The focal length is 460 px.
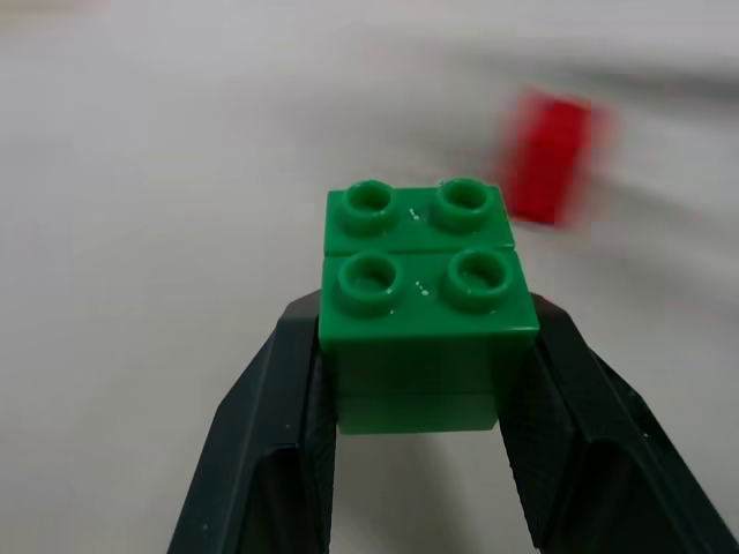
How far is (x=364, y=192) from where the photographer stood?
3.29 inches

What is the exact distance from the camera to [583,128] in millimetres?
175

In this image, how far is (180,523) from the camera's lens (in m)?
0.05

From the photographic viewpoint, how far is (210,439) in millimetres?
61

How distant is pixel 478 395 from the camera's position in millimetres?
81

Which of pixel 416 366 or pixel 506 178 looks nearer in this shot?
pixel 416 366

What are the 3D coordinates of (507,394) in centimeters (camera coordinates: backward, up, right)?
(-8.1, -2.1, 2.5)

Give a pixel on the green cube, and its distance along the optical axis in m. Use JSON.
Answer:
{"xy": [422, 300], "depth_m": 0.072}

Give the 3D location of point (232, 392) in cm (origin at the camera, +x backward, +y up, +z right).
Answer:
(-6.5, -1.7, -2.0)

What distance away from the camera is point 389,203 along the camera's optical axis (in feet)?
0.26

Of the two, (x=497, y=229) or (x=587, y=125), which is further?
(x=587, y=125)

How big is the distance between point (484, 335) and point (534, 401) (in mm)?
13

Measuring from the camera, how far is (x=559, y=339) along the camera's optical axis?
7.1 centimetres

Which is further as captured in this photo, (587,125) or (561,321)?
(587,125)

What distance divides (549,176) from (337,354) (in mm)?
142

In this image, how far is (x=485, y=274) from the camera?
0.07 metres

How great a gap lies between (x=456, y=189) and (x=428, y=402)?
3.9 centimetres
